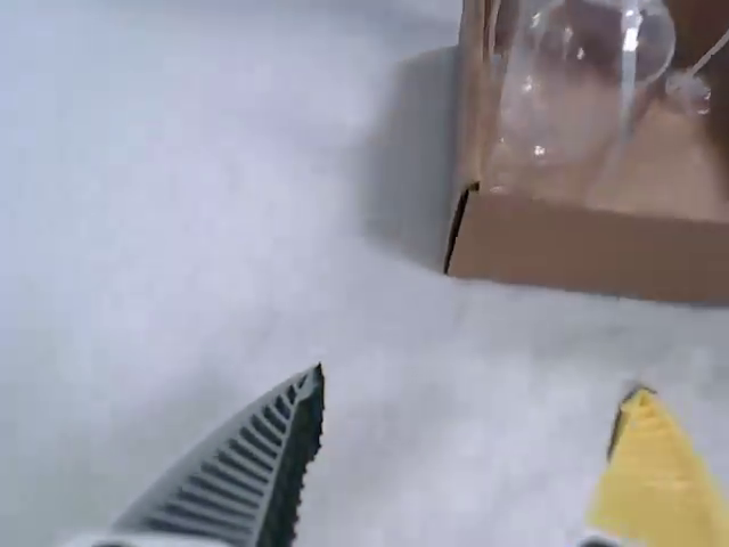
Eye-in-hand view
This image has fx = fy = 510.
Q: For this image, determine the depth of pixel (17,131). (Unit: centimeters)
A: 24.0 cm
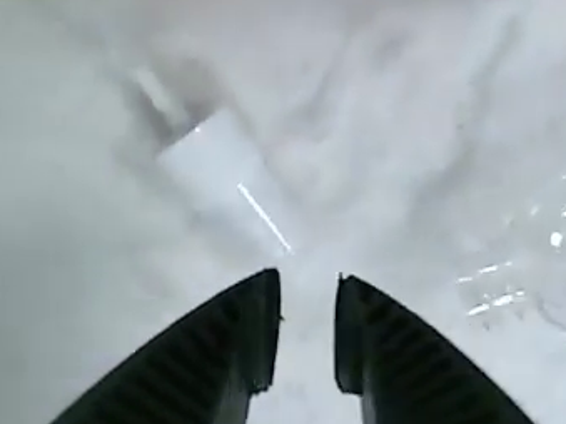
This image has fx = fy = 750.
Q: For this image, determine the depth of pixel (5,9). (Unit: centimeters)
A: 18.7 cm
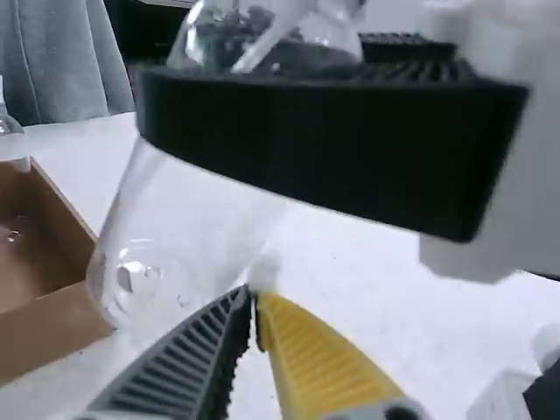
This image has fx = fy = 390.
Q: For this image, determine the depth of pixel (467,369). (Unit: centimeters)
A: 27.6 cm
